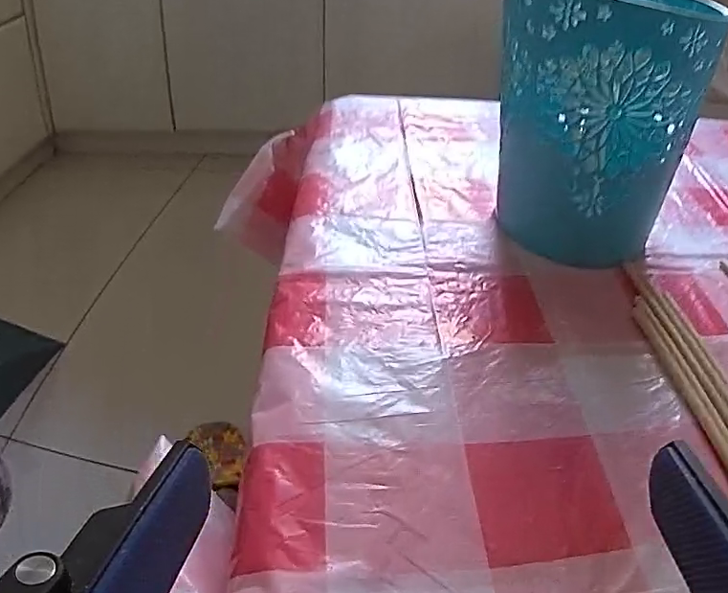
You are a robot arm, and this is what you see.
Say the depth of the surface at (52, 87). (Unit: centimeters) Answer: 127.9 centimeters
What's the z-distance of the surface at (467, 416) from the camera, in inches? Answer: 9.6 inches
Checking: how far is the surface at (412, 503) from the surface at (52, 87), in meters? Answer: 1.473 meters
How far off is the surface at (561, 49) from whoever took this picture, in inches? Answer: 10.2 inches
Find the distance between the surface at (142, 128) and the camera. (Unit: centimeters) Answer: 133.2 centimeters
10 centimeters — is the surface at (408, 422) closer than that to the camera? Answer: nope
